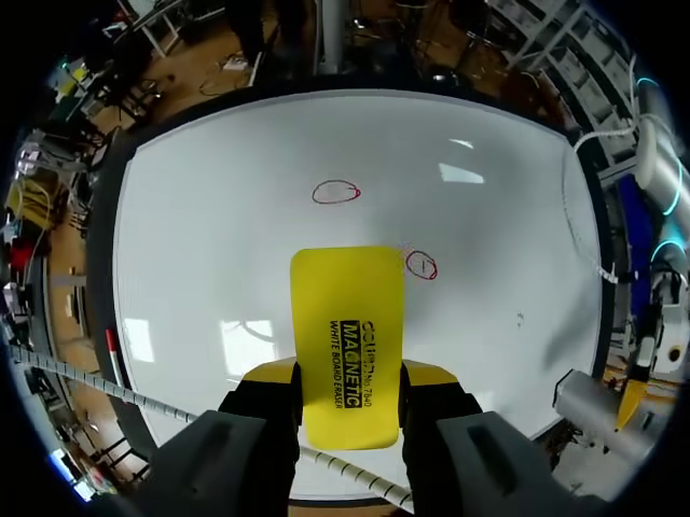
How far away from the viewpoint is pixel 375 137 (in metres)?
0.236

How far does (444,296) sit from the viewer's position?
0.745ft

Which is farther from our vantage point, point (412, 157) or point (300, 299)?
point (412, 157)

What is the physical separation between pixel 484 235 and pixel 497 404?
23.3cm

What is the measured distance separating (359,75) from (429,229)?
24.3cm

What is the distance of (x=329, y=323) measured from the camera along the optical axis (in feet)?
0.286

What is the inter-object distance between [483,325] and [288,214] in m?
0.253

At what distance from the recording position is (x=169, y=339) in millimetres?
210

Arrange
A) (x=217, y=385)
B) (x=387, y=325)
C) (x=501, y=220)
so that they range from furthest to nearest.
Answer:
(x=501, y=220), (x=217, y=385), (x=387, y=325)

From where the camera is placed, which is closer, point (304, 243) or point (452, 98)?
point (304, 243)

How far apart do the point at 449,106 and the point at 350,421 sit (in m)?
0.365

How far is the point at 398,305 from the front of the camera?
0.292ft

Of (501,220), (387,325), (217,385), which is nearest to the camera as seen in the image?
(387,325)

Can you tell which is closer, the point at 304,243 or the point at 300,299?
the point at 300,299

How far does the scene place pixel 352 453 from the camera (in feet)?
0.689

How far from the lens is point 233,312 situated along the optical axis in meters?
0.218

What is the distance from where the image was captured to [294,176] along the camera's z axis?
0.230 metres

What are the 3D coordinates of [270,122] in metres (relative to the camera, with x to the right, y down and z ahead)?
(-0.101, -0.179, 0.234)

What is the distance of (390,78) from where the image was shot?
24.4 cm

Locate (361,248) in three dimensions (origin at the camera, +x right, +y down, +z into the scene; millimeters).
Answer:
(4, -6, 90)

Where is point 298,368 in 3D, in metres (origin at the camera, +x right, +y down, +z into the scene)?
(-0.022, 0.045, 0.088)

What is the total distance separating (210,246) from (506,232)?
35.4cm

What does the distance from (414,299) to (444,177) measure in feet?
0.478
